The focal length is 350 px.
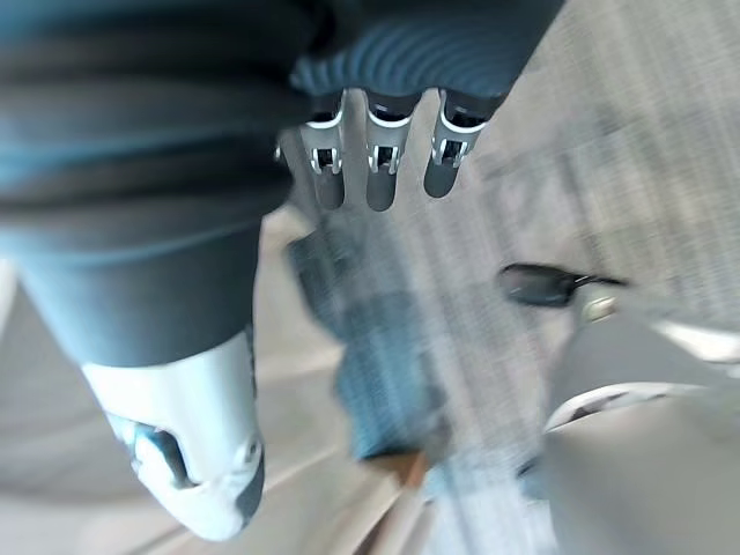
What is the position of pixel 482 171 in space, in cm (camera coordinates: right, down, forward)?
(22.1, -21.7, 63.3)

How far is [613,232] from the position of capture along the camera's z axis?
1.885 ft

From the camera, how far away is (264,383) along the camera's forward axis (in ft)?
1.313

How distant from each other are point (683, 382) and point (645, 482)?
7.7 centimetres

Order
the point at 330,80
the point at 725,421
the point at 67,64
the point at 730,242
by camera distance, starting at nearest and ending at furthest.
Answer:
the point at 67,64
the point at 330,80
the point at 725,421
the point at 730,242

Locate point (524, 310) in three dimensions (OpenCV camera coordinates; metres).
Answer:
(0.295, 0.035, 0.630)

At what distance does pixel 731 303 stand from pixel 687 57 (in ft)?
1.271

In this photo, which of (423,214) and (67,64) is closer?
(67,64)

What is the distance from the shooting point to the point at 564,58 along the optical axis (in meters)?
0.579

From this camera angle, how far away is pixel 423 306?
696mm

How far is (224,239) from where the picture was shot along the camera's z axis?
5.4 centimetres

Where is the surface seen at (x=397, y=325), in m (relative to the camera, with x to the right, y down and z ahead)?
(0.075, 0.071, 0.720)

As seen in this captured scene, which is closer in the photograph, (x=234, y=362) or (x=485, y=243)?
(x=234, y=362)

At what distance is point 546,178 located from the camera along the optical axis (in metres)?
0.600

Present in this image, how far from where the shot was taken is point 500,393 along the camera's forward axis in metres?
0.662

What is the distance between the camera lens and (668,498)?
6.70 inches

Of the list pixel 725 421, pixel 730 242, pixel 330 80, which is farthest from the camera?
pixel 730 242

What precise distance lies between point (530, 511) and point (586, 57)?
81.7 centimetres

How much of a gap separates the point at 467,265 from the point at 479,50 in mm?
618

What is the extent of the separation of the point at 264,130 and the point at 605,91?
2.360ft

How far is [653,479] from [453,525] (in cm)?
66.7

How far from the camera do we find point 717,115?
1.691 feet

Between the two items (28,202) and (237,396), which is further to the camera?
(237,396)
